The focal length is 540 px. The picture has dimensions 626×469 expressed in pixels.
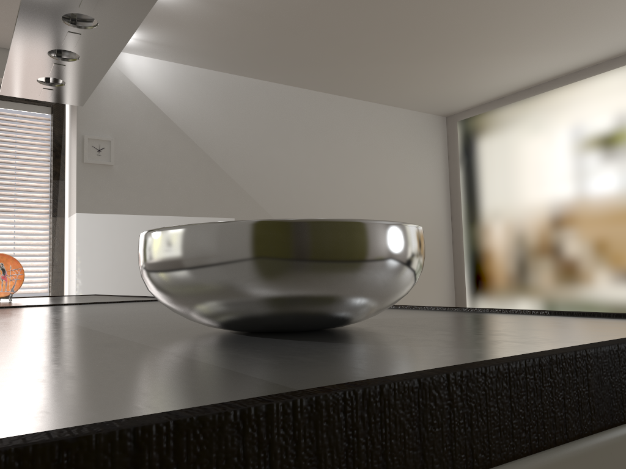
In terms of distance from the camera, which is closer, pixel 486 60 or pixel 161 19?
pixel 161 19

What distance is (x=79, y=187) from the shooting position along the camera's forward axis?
3.45m

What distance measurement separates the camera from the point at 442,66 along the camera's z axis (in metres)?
4.08

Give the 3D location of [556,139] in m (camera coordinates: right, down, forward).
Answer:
(1.97, -0.77, 4.37)

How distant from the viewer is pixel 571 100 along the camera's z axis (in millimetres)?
4275

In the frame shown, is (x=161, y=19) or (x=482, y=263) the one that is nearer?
(x=161, y=19)

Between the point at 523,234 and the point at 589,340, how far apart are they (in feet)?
14.7

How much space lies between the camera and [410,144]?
200 inches

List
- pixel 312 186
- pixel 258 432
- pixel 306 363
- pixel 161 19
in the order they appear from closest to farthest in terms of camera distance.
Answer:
pixel 258 432, pixel 306 363, pixel 161 19, pixel 312 186

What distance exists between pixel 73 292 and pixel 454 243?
3.44 meters

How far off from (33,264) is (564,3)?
3665mm

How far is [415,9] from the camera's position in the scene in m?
3.20

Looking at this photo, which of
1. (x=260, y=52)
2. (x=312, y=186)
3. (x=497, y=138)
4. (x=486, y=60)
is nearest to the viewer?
(x=260, y=52)

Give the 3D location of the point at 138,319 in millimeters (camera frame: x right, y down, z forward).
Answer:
(-268, 130, 833)

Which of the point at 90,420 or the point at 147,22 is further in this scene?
the point at 147,22

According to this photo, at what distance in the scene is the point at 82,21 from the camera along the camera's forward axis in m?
1.74

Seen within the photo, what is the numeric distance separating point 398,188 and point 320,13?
6.88ft

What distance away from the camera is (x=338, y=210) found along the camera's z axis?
4561mm

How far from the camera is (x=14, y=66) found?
1.97 m

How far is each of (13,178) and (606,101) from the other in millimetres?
4213

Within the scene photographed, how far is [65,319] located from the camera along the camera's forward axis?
0.87 m

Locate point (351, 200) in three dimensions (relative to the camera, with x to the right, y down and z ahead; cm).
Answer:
(33, -29, 465)

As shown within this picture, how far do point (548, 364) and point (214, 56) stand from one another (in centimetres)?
380
